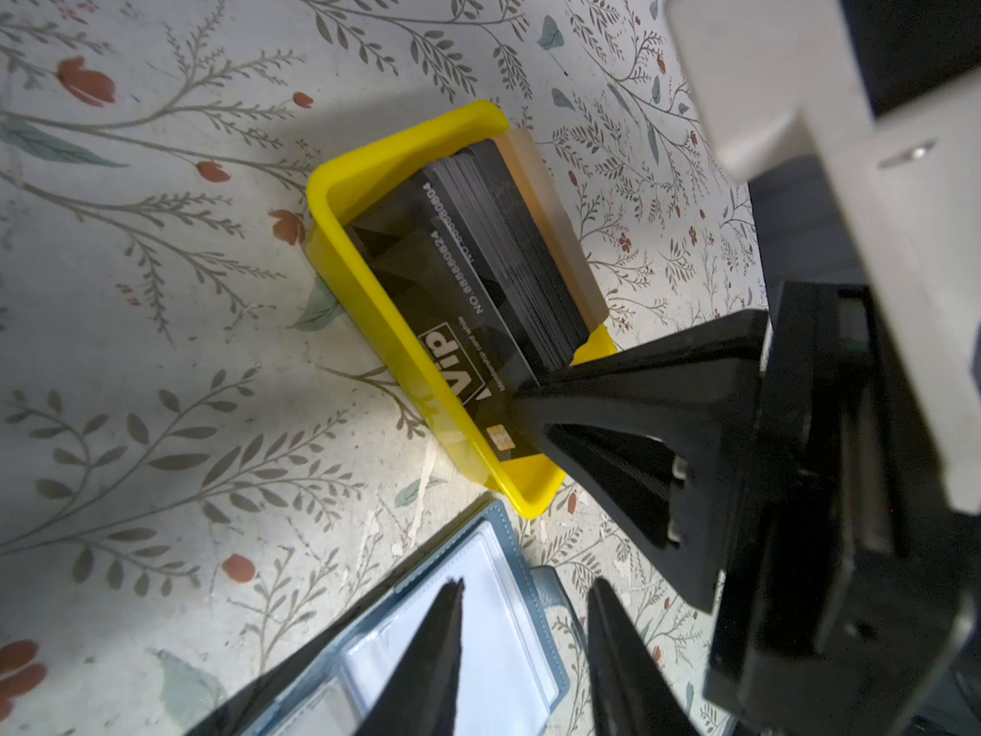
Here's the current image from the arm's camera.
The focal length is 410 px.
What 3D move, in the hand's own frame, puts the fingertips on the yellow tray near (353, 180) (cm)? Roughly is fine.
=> Roughly 5 cm left, 8 cm up and 7 cm forward.
